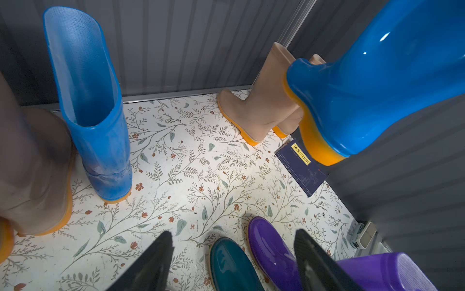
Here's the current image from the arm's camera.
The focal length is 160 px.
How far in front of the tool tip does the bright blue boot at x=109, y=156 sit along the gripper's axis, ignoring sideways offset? 9.3 cm
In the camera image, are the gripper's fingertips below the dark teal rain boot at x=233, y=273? No
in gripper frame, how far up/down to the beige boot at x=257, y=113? 6.0 cm down
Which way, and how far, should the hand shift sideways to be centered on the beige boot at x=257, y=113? 7.9 cm to the right
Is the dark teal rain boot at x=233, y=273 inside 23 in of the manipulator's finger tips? Yes
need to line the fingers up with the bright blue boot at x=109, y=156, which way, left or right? Left
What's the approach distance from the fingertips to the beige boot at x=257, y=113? 43.2 cm
